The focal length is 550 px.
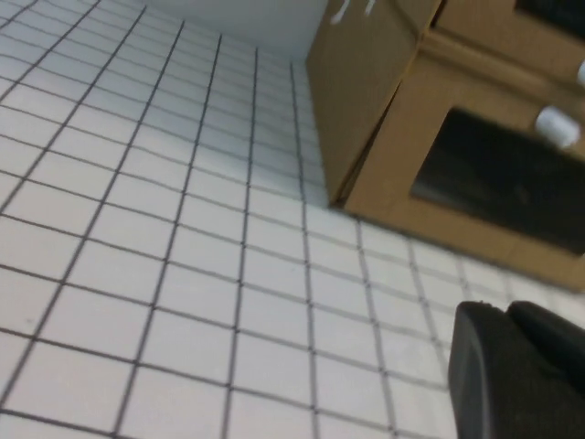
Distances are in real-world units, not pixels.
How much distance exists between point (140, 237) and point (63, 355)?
0.336 ft

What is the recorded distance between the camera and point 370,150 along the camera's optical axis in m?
0.438

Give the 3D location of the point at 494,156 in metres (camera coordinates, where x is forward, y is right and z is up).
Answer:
(0.452, 0.168, 0.057)

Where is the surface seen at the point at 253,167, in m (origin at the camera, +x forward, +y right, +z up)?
(0.474, -0.029, 0.051)

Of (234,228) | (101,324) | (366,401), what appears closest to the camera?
(101,324)

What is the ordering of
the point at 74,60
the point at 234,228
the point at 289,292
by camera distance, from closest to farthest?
the point at 289,292, the point at 234,228, the point at 74,60

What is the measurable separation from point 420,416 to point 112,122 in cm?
31.3

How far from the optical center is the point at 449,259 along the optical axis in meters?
0.482

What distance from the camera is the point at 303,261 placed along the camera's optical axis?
0.395m

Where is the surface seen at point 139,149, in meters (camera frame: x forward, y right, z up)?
(0.426, -0.113, 0.059)

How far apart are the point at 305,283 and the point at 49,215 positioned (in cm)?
16.6

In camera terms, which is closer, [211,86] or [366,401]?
[366,401]

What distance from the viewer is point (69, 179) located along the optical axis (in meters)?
0.364

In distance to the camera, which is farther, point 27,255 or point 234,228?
point 234,228

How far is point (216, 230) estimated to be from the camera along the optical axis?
1.250 ft

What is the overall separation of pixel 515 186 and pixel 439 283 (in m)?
0.107

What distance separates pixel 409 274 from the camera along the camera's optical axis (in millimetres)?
437

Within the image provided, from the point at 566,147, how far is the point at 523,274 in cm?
12.6

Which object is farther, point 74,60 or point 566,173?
point 74,60

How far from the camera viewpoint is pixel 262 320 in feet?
1.083

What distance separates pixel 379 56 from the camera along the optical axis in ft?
1.520

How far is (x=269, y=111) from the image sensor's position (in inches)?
22.92

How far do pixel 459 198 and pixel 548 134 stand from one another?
0.083m
